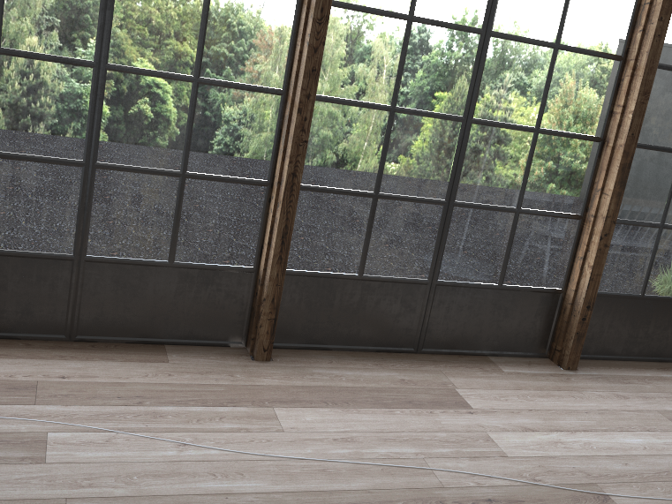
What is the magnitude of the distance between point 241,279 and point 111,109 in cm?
101

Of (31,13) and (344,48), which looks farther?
(344,48)

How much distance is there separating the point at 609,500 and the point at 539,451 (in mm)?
370

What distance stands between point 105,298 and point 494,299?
2032 mm

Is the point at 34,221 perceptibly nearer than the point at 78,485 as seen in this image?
No

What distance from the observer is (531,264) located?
4.27 meters

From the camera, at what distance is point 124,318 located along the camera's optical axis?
12.0 ft

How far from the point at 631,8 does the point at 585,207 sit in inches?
41.9

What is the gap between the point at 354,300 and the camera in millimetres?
4003

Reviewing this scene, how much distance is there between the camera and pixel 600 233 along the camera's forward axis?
4.17 m

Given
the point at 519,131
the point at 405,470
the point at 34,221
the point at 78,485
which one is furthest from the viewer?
the point at 519,131

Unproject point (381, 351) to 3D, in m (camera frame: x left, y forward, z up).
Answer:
(-0.24, 4.15, -0.52)

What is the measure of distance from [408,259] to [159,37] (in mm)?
1652

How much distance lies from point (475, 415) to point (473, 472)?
0.52m

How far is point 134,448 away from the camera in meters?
2.87

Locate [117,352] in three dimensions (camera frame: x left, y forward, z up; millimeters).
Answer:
(1001, 3593, -459)

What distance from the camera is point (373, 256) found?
3.96 metres

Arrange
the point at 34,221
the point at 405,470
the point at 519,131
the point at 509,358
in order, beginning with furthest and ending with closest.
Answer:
the point at 509,358
the point at 519,131
the point at 34,221
the point at 405,470

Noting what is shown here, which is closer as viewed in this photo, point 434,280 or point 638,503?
point 638,503

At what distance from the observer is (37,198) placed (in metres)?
3.37

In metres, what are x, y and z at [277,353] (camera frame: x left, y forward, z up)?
(0.29, 3.90, -0.50)

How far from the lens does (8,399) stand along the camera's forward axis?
9.98 feet

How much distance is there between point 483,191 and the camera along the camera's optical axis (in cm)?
403
